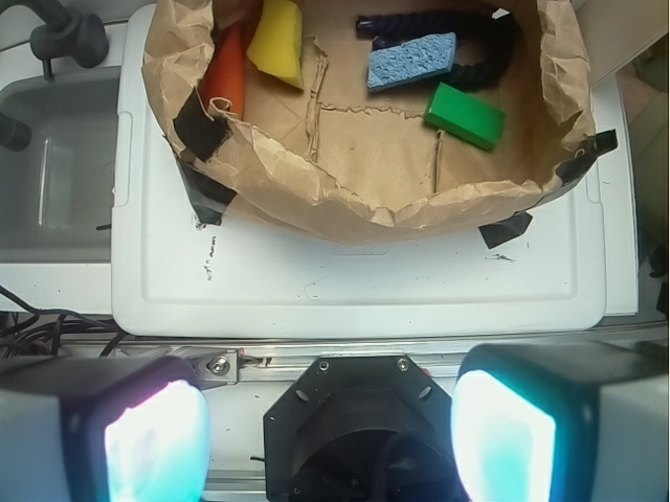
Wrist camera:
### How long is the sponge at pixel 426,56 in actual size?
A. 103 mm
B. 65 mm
B

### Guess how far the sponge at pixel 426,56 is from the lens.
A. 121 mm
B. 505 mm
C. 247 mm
C

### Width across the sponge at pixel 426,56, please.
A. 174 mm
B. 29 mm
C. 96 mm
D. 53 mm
B

